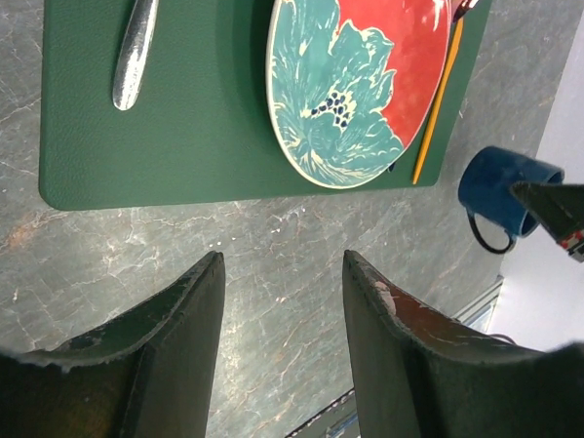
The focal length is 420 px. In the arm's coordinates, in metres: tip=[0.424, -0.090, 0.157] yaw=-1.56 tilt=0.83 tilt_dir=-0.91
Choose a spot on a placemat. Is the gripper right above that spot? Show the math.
Placemat: at (187, 149)
Going straight down, the gripper lands at: (122, 163)
Gap right in the image ≈ 0.044 m
Gap up in the image ≈ 0.000 m
Image right, in the arm's axes = (cos(yaw), sin(yaw)) = (cos(-1.56), sin(-1.56)) = (0.011, -1.000)
Image up, in the arm's axes = (-sin(yaw), cos(yaw)) = (1.000, 0.011)
Move = gap right · image right + gap up · image up = 0.044 · (0.011, -1.000) + 0.000 · (1.000, 0.011) = (0.000, -0.044) m
New position = tip + move = (0.424, -0.090) + (0.000, -0.044) = (0.424, -0.134) m
Distance to move = √(0.000² + (-0.044)²) = 0.044 m
Lined up (within 0.02 m)? 0.044 ≥ 0.02, so no
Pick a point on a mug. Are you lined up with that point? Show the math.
Mug: at (500, 167)
Going straight down, the gripper lands at: (122, 163)
Gap right in the image ≈ 0.399 m
Gap up in the image ≈ -0.077 m
Image right, in the arm's axes = (cos(yaw), sin(yaw)) = (cos(-1.56), sin(-1.56)) = (0.011, -1.000)
Image up, in the arm's axes = (-sin(yaw), cos(yaw)) = (1.000, 0.011)
Move = gap right · image right + gap up · image up = 0.399 · (0.011, -1.000) + (-0.077) · (1.000, 0.011) = (-0.073, -0.400) m
New position = tip + move = (0.424, -0.090) + (-0.073, -0.400) = (0.351, -0.490) m
Distance to move = √((-0.073)² + (-0.400)²) = 0.407 m
Lined up (within 0.02 m)? 0.407 ≥ 0.02, so no
